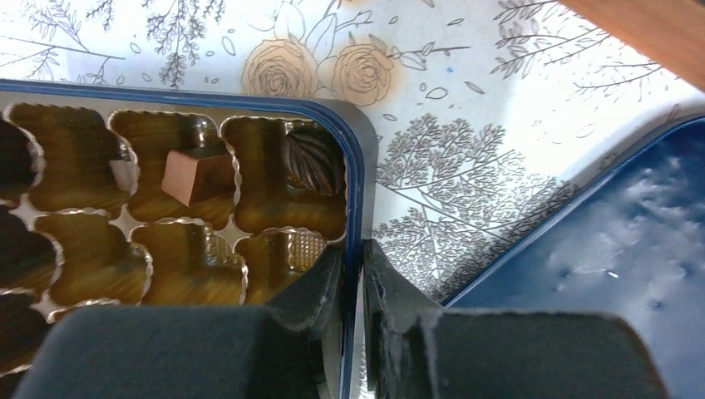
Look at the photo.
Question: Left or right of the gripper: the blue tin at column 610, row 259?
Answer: From what I can see, right.

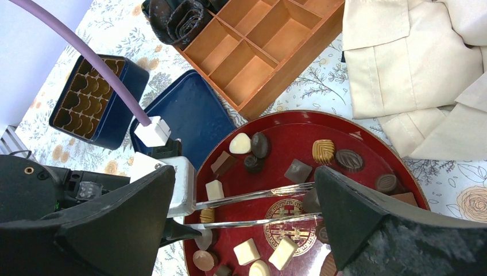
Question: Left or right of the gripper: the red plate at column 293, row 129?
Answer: From what I can see, right.

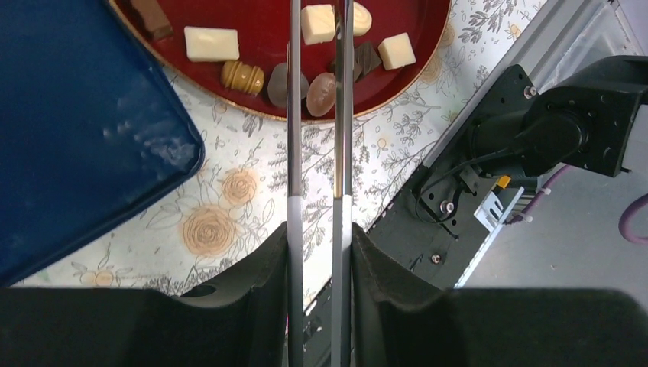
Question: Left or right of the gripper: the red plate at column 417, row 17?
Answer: From what I can see, right.

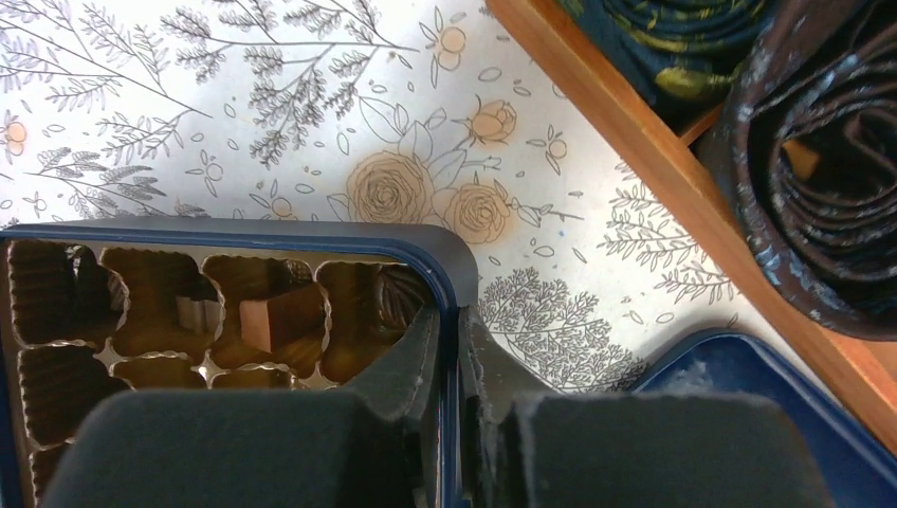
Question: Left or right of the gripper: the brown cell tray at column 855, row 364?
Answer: From what I can see, right.

